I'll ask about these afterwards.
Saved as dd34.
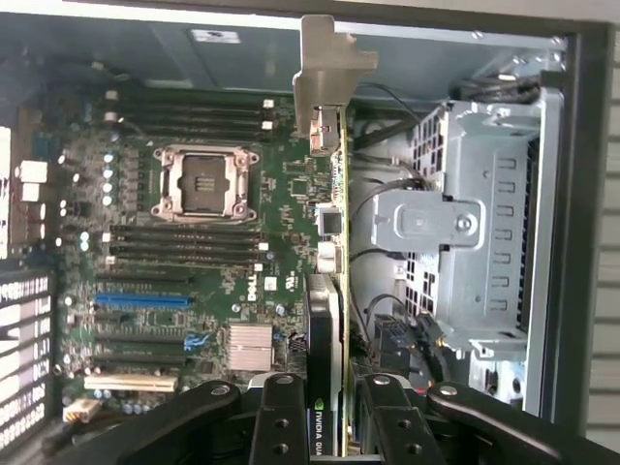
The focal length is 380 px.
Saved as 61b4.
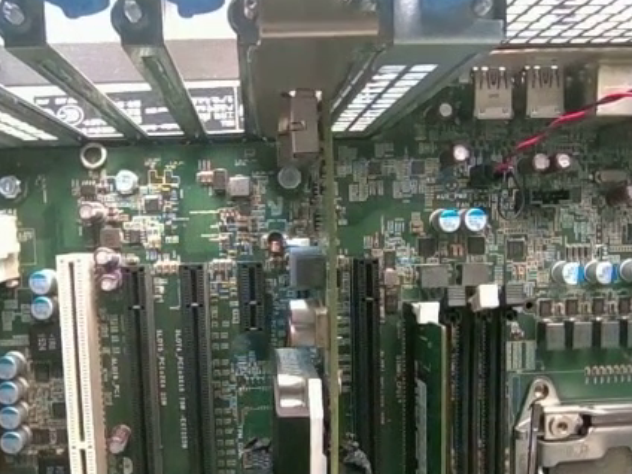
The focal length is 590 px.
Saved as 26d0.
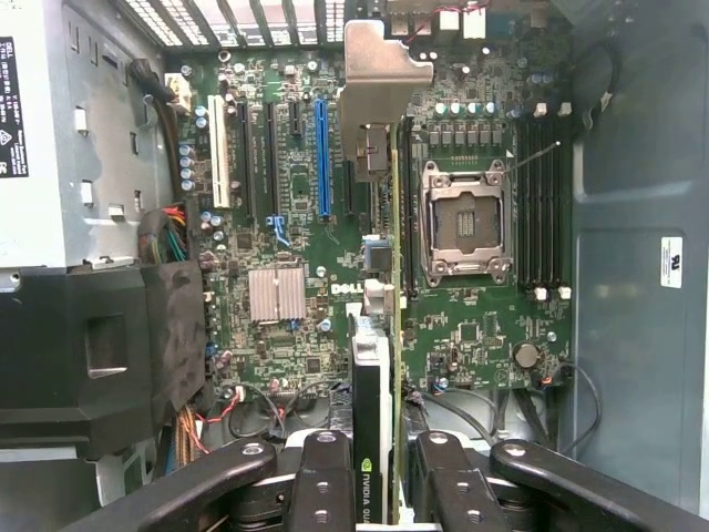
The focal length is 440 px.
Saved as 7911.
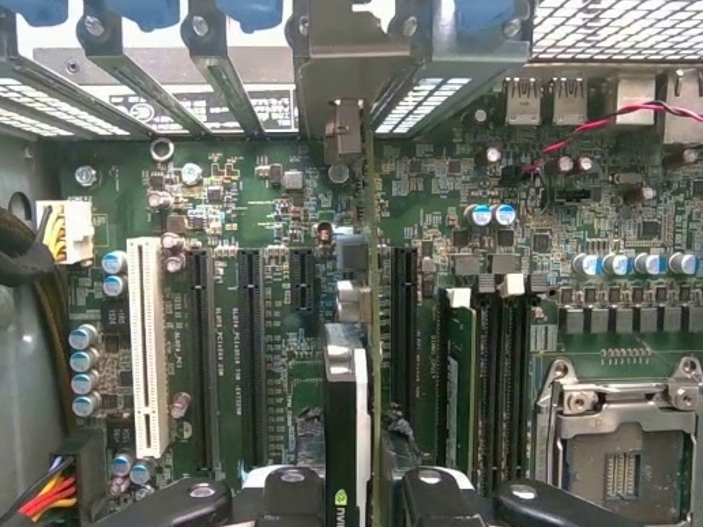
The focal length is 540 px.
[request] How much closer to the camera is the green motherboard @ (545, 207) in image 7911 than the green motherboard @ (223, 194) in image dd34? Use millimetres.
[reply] 150 millimetres.
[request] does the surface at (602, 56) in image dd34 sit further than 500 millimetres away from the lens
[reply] No.
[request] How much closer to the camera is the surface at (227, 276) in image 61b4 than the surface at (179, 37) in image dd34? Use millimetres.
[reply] 55 millimetres.
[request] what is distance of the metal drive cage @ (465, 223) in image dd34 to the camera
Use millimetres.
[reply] Approx. 304 millimetres.
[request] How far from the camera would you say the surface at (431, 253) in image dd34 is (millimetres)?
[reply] Approx. 310 millimetres.
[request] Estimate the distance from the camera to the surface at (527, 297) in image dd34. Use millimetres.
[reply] Approx. 306 millimetres.
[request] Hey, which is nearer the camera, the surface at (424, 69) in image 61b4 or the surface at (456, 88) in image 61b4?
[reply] The surface at (424, 69) in image 61b4.
